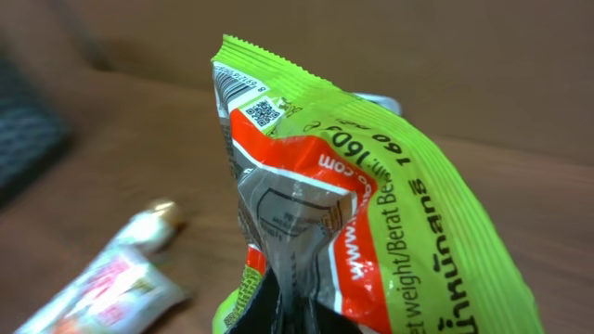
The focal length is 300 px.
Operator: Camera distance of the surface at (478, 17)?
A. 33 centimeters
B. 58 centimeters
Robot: A. 33 centimeters
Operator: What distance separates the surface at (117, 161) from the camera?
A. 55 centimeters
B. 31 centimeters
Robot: A. 55 centimeters
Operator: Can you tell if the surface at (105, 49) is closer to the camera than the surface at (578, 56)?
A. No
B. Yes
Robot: A. No
